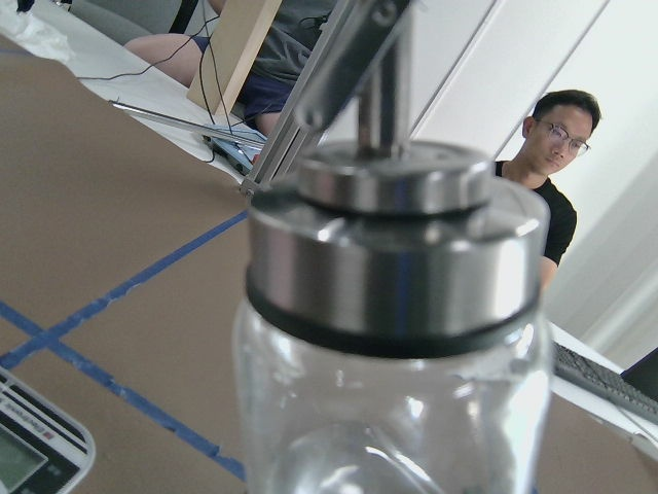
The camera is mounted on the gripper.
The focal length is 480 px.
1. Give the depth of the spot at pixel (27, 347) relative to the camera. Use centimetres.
Roughly 28.3 cm
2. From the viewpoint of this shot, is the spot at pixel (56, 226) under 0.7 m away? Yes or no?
Yes
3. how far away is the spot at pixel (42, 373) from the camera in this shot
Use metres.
Roughly 0.275 m
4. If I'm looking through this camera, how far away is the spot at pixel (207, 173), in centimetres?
Roughly 63.8 cm
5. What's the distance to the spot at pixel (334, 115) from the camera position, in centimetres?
Roughly 27.6 cm
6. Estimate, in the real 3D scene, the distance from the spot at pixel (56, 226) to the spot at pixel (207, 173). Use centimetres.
Roughly 27.0 cm
